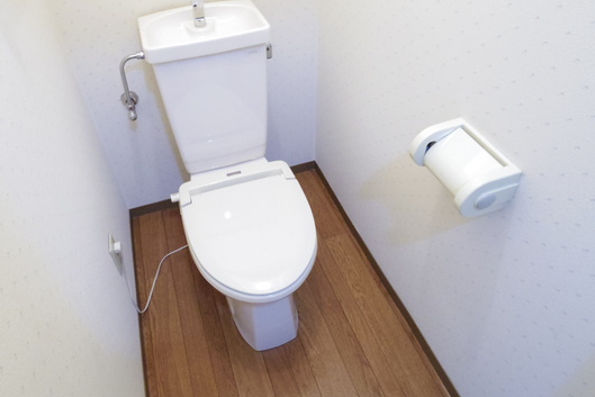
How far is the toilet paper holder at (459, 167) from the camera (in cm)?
78.5
